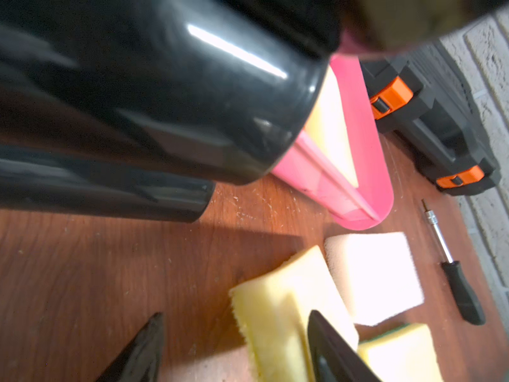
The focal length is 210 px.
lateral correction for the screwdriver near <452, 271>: right
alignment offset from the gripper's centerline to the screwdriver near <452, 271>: right 31.9 centimetres; down 14.7 centimetres
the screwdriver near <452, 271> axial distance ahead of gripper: 17.4 centimetres
